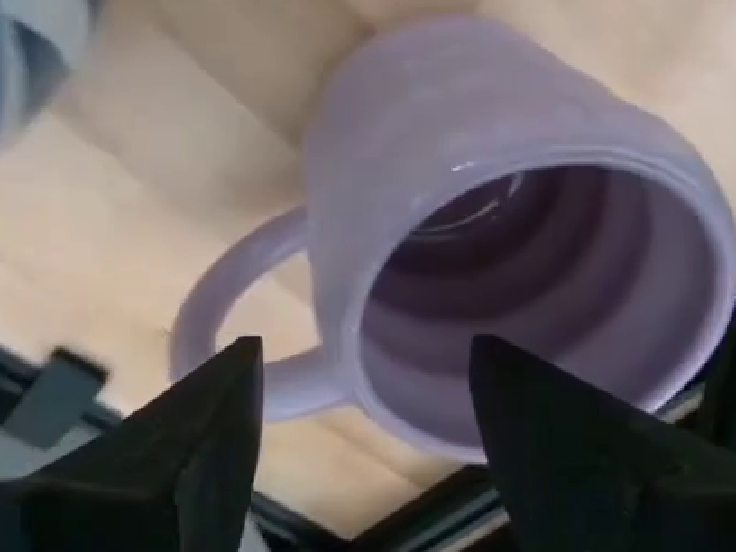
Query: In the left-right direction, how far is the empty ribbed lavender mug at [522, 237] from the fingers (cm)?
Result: Right: 5.2 cm.
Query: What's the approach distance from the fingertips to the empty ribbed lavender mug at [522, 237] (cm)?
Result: 7.4 cm.
